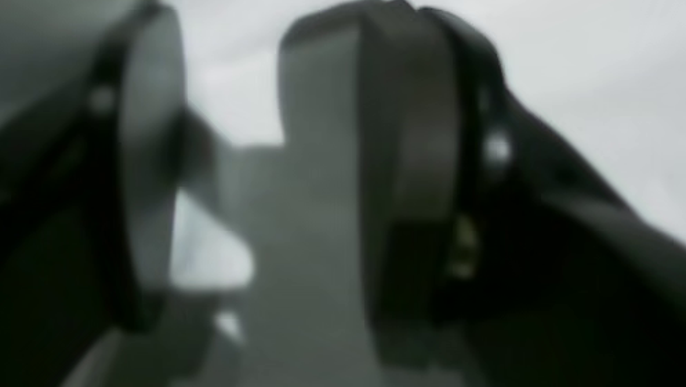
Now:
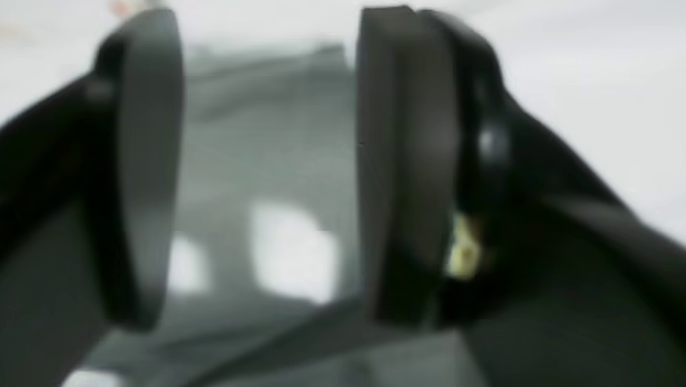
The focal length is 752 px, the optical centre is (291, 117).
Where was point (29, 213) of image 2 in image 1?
on the gripper
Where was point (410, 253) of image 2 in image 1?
on the gripper
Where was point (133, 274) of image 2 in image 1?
on the gripper
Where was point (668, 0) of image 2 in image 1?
out of view
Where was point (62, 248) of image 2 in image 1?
on the gripper
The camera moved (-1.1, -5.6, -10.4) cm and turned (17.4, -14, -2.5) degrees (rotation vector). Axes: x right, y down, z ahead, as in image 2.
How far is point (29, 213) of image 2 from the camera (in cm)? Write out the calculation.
In image 1: it moves with the camera, so can't triangulate
Depth by eye ≈ 7.9 cm
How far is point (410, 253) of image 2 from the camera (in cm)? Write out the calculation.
In image 1: it moves with the camera, so can't triangulate
Depth by eye ≈ 8.9 cm
